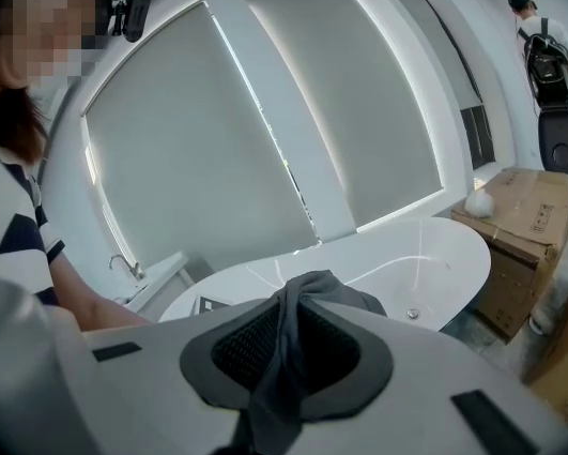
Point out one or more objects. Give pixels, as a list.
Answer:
- backpack (548, 52)
- grey cloth (276, 375)

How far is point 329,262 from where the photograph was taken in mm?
835

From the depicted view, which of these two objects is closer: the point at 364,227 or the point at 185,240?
the point at 364,227

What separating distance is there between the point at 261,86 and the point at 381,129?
719 millimetres

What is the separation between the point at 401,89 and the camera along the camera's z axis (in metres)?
0.668

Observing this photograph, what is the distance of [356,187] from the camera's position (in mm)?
900

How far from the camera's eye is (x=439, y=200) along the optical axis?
2.648ft

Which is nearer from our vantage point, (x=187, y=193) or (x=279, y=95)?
(x=279, y=95)

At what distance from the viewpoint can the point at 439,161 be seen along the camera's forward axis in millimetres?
770

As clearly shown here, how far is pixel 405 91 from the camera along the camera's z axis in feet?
2.194

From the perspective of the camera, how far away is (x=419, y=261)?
657 millimetres

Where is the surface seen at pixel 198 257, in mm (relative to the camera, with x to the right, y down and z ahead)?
(-633, 223, 1120)

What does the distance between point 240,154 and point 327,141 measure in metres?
0.515

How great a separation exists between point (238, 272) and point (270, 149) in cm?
72.5

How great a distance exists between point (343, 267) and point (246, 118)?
100.8cm

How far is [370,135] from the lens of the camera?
2.601 feet

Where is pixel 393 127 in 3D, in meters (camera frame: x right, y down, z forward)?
(0.659, -0.605, 0.762)

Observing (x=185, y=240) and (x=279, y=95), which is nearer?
(x=279, y=95)
